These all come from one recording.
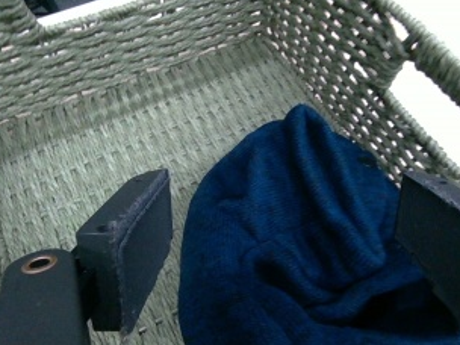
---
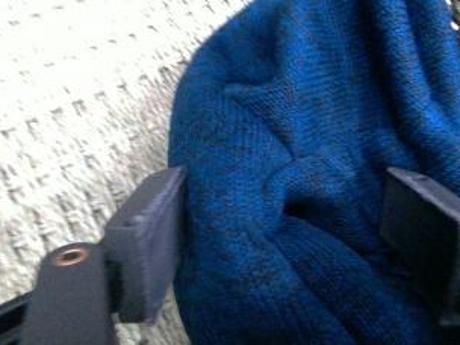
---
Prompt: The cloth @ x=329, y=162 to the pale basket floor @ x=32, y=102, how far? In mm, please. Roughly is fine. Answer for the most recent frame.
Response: 138

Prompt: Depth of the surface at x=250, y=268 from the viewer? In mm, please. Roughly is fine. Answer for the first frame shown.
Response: 157

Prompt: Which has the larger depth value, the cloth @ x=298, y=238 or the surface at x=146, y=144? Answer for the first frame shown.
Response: surface at x=146, y=144

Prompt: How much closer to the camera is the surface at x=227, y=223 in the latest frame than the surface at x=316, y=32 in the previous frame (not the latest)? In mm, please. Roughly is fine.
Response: 146

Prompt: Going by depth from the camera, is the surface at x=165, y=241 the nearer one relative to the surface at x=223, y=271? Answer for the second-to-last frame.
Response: yes

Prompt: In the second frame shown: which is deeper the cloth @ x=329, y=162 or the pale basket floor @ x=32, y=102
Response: pale basket floor

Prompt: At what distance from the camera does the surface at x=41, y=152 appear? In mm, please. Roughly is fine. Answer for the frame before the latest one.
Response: 263

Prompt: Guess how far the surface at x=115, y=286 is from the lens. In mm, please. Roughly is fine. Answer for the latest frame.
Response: 69

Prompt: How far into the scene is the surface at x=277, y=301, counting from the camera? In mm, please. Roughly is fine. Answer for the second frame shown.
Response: 70

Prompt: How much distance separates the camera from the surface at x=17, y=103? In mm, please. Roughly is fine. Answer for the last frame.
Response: 157

